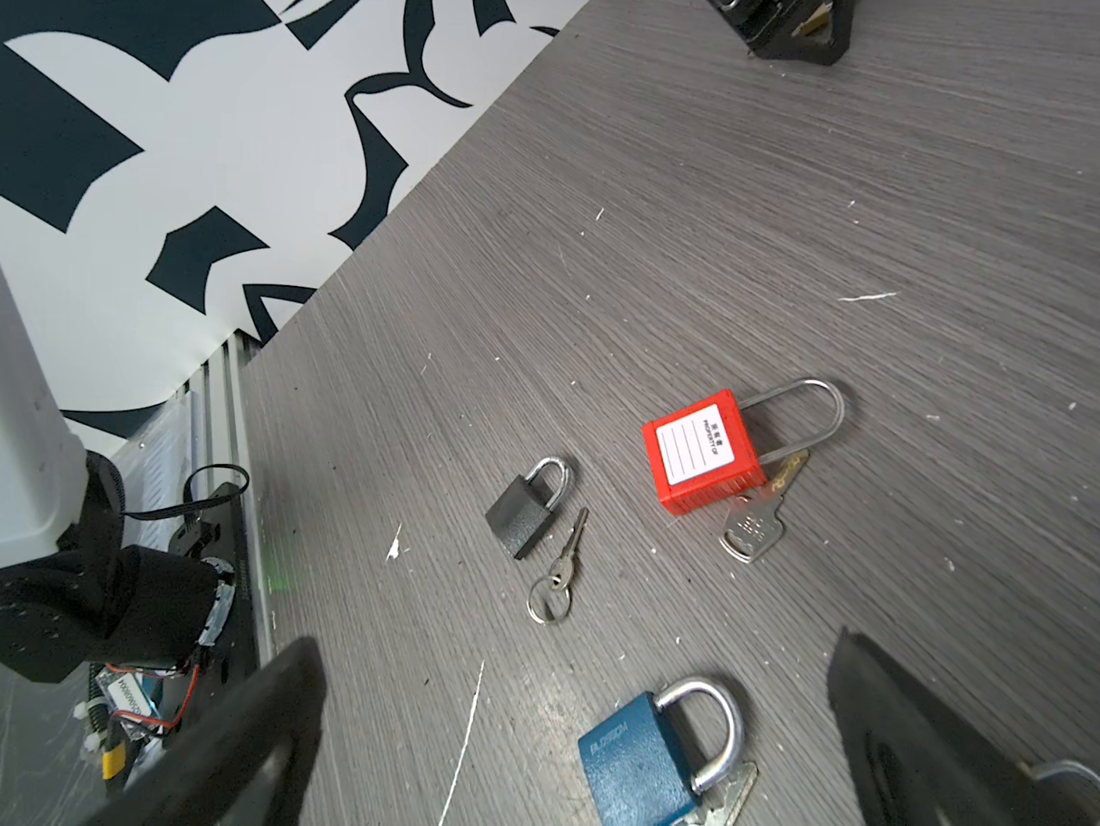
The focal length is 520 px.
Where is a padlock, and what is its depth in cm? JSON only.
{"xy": [643, 788], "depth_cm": 18.9}
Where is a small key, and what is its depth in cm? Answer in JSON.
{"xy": [752, 527], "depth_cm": 22.4}
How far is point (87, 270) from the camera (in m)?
0.494
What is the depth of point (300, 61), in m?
0.499
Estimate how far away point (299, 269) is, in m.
0.591
